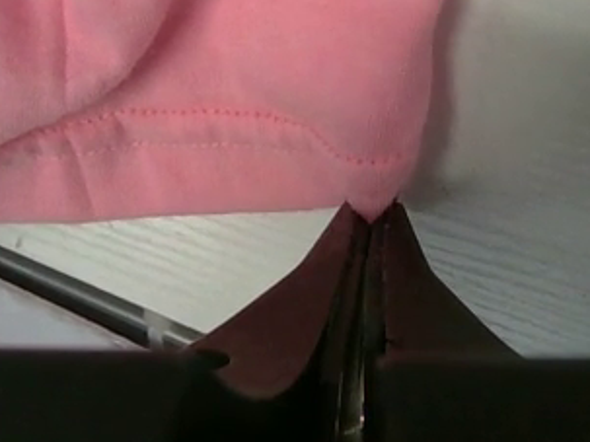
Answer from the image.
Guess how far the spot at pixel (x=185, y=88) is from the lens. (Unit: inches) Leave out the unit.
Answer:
5.6
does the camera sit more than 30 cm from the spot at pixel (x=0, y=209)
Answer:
No.
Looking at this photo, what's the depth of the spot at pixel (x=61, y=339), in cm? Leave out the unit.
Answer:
24.7
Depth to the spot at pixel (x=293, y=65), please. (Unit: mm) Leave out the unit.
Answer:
127
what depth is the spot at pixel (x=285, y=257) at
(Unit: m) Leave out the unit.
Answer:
0.176
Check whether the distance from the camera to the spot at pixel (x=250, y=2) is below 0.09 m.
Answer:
No.
